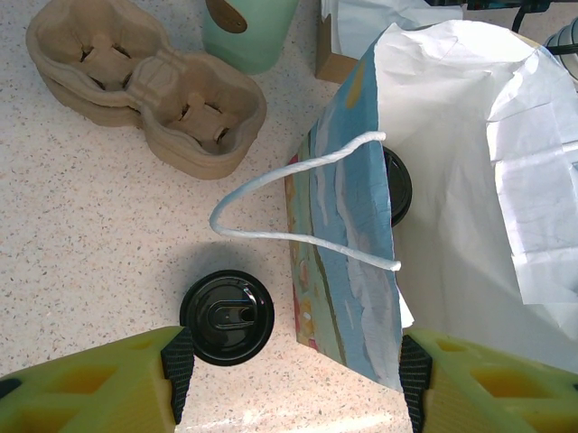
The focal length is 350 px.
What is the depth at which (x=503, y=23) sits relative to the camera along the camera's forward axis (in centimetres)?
59.7

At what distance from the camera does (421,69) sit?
9.53 inches

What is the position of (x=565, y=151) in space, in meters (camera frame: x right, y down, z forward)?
(0.177, -0.042, 0.222)

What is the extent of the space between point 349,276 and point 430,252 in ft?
0.502

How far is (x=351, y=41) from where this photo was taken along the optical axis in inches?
17.53

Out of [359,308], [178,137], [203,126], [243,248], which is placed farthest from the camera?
[243,248]

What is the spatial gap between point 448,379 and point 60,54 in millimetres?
394

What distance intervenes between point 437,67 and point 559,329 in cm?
18.8

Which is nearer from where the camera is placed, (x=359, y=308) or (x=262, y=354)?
(x=359, y=308)

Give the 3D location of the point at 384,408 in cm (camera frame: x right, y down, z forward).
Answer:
(11.3, 22.9, 41.4)

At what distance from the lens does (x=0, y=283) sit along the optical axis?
34.2 centimetres

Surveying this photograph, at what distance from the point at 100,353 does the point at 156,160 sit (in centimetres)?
36.1

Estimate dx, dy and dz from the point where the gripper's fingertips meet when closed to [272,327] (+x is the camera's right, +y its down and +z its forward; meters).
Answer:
(-0.018, 0.075, 0.249)

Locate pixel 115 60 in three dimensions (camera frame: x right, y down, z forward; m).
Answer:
(-0.178, -0.159, 0.356)

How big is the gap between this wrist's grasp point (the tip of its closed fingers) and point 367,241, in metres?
0.109

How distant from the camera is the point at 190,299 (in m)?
0.333

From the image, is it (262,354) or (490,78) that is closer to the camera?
(490,78)

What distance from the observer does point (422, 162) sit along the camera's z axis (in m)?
0.345

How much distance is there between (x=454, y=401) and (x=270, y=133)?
41.1 centimetres

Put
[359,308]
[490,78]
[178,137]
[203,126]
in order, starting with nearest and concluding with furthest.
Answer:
[359,308] → [490,78] → [178,137] → [203,126]

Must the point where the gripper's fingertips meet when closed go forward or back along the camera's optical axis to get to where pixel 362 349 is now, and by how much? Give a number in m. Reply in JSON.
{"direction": "forward", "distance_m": 0.136}

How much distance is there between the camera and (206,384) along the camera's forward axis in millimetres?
371

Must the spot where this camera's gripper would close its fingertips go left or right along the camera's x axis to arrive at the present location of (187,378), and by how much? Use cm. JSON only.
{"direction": "left", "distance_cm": 2.8}

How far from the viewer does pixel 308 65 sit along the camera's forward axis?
0.481 metres

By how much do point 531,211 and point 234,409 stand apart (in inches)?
13.20

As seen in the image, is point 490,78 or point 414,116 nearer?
point 490,78

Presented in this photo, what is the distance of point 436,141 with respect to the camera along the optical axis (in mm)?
321
